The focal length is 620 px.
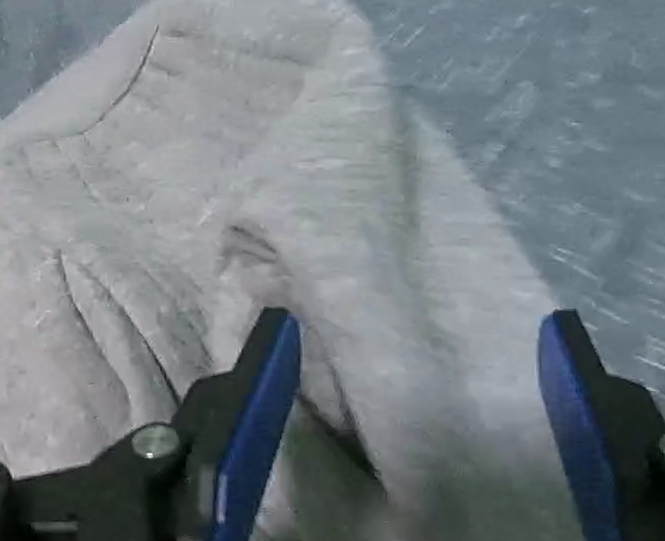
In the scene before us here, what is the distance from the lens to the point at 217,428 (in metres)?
0.092

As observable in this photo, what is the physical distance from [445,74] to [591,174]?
7.5cm

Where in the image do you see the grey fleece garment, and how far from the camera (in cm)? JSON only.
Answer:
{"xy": [99, 282], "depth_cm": 19.1}

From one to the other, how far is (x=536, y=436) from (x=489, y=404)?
15 millimetres

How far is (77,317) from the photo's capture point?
18.6 centimetres

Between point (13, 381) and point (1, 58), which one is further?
point (1, 58)

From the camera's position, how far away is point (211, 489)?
0.265 feet

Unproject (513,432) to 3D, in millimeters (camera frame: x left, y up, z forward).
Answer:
(-43, -41, 147)

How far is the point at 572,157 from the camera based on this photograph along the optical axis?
21.9cm

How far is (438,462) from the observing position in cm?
14.3

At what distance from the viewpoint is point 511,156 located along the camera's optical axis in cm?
22.4

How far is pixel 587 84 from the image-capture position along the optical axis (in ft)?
0.762

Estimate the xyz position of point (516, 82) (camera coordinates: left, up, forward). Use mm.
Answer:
(-75, 76, 238)

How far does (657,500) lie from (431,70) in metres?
0.210

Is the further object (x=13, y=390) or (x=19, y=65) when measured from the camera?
(x=19, y=65)

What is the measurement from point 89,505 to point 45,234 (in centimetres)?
15.2

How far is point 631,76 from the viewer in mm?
230

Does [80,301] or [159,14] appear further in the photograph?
[159,14]
